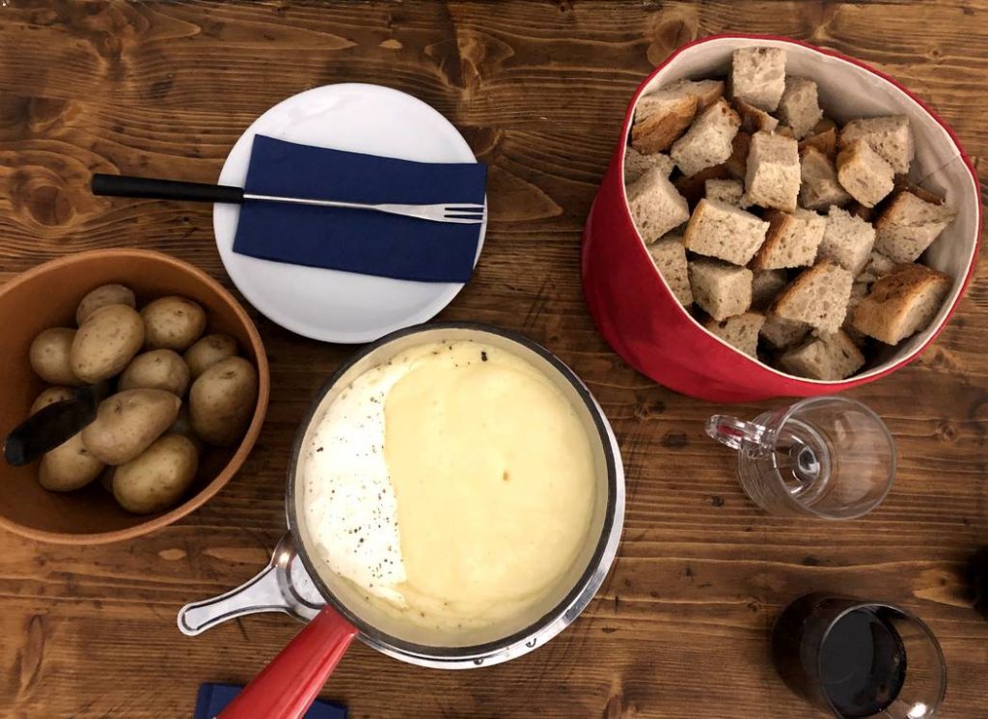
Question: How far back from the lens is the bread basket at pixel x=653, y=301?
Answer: 62.2 cm.

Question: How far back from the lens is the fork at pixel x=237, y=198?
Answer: 71.8 cm.

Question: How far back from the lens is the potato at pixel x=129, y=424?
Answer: 61.6 cm.

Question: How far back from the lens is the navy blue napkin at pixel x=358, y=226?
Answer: 73.2 cm.

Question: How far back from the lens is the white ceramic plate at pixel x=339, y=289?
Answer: 72.8 cm.

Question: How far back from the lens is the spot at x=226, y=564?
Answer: 71.1 cm.

